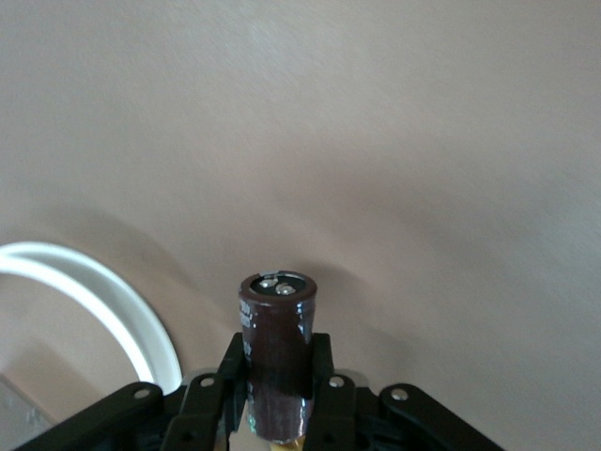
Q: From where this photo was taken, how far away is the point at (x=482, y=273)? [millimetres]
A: Depth: 163 millimetres.
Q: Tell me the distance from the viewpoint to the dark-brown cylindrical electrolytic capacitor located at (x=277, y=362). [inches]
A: Maybe 5.1 inches.
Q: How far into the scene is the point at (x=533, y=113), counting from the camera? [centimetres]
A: That's 14.2 centimetres.
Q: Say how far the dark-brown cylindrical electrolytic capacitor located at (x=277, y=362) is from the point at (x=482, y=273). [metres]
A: Roughly 0.099 metres in a straight line.
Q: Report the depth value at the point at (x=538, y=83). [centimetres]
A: Somewhere near 13.9 centimetres.
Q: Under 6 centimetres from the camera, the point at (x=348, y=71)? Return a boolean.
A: False
